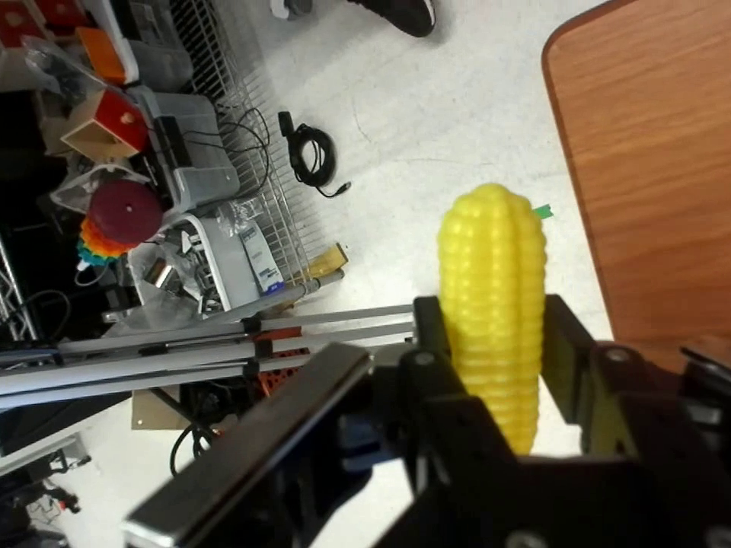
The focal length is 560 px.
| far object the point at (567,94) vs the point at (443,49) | the point at (443,49) |
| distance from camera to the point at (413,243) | 1245 millimetres |
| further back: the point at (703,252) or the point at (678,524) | the point at (703,252) |
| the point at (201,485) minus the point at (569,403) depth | -50 millimetres |
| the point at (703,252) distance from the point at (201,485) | 231 millimetres |
